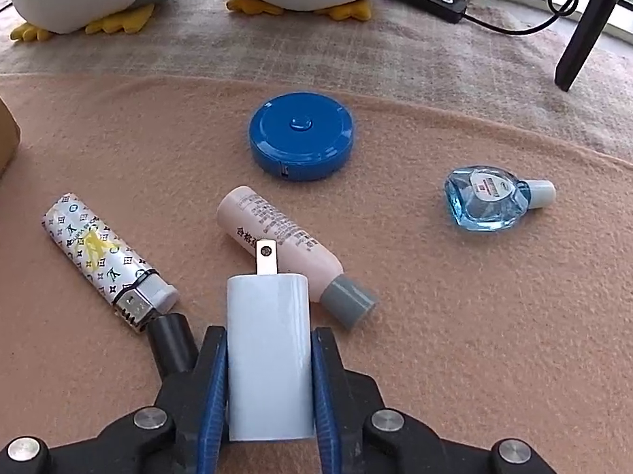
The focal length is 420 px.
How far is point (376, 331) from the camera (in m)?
0.15
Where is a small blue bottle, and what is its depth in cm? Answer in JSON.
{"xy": [487, 198], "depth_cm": 15.8}
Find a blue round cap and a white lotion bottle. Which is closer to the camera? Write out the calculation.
Blue round cap: at (301, 134), depth ~ 19.0 cm
White lotion bottle: at (249, 217), depth ~ 16.1 cm
Compare the depths: 16.1 < 19.0
Closer: white lotion bottle
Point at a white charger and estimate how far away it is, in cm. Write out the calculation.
Location: (267, 303)
Endpoints: (227, 342), (310, 338)
Apparent size = sqrt((310 - 227)**2 + (342 - 338)**2) = 83 px
Actual size ~ 2.2 cm
Distance = focal length * actual size / apparent size = 420 * 2.2 / 83 = 11.1 cm
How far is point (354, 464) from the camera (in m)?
0.07
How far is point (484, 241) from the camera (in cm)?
16.7
